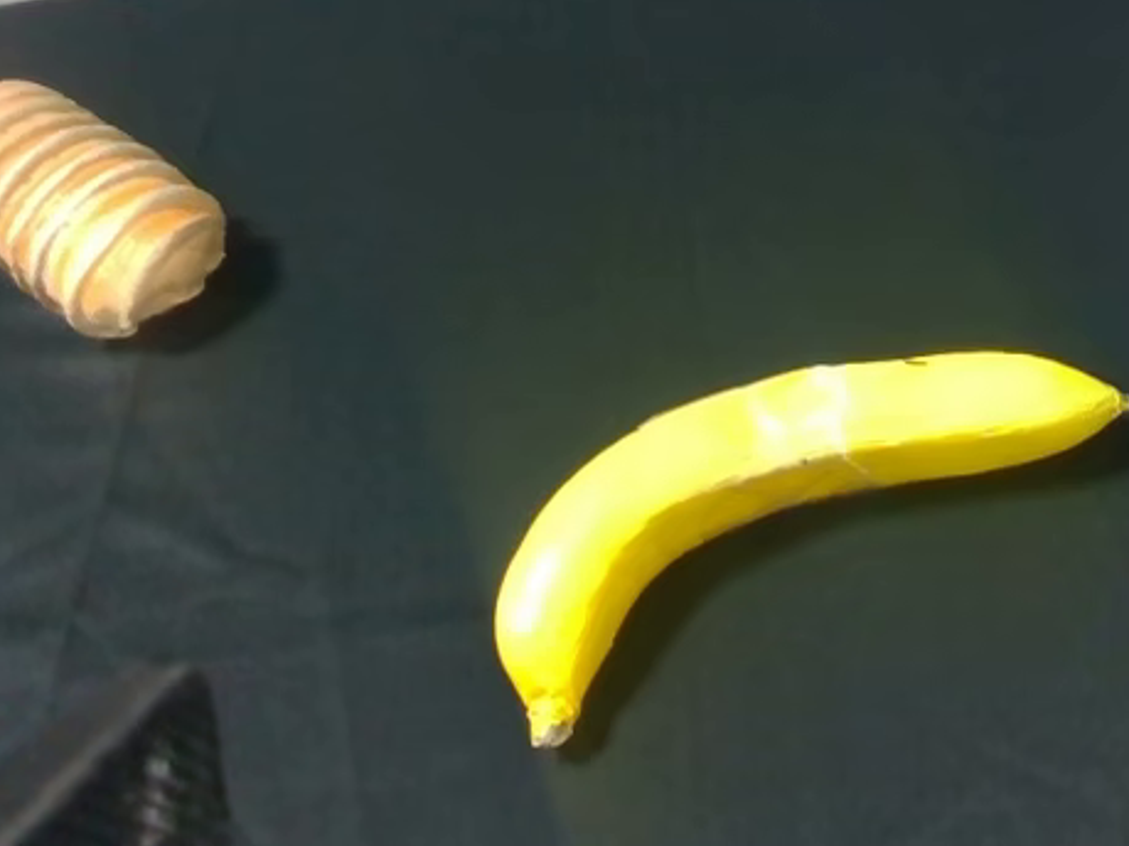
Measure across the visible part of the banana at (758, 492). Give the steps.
Actual span ≈ 16.7 cm
Edge pixels: (495, 645), (1004, 351)
Span in the image = √((1004 − 495)² + (645 − 351)²) = 588 px
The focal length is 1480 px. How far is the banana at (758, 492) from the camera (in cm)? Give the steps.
Depth = focal length × actual span ÷ span in the image = 1480 × 16.7 ÷ 588 = 42.0 cm
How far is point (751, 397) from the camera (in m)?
0.430
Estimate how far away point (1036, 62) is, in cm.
56.9
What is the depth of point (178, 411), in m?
0.511
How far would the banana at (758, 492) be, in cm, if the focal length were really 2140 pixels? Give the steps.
Depth = focal length × actual span ÷ span in the image = 2140 × 16.7 ÷ 588 = 60.8 cm
